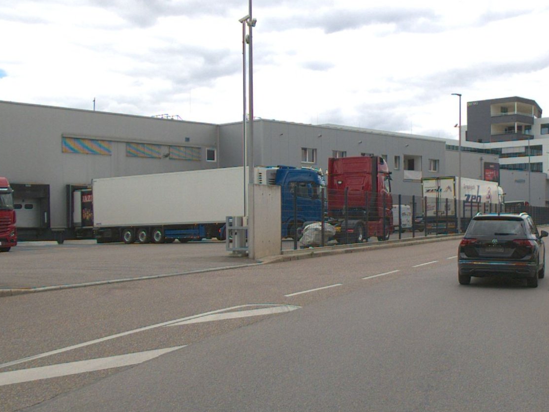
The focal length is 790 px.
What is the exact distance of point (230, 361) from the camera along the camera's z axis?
8441 millimetres

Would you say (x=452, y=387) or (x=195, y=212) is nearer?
(x=452, y=387)

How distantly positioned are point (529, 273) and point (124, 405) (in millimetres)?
12132

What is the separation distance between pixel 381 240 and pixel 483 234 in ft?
61.2

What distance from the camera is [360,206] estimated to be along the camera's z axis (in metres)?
37.4

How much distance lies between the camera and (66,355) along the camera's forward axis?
8.73 m

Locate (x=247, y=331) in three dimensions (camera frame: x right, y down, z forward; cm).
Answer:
(-35, 159, 1060)

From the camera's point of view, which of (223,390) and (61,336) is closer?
(223,390)

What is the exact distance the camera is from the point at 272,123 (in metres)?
72.0

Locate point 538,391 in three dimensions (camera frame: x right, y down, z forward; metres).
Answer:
(2.34, 1.57, 6.82)

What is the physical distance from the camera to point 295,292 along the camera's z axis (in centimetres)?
1583

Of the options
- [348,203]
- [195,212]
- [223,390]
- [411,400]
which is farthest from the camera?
[195,212]

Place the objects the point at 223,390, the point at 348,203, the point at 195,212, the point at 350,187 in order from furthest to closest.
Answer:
the point at 195,212, the point at 350,187, the point at 348,203, the point at 223,390

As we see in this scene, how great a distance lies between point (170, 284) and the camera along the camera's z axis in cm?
1703

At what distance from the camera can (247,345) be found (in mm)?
9425

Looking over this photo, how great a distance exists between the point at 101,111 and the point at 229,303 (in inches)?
2207

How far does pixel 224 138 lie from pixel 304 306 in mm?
62010

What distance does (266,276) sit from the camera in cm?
1942

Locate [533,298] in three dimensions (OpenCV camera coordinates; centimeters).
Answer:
(491, 168, 1469)

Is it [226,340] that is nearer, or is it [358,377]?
[358,377]

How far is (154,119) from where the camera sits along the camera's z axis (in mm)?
70832

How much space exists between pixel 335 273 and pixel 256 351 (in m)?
11.9

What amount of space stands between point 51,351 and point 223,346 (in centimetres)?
186
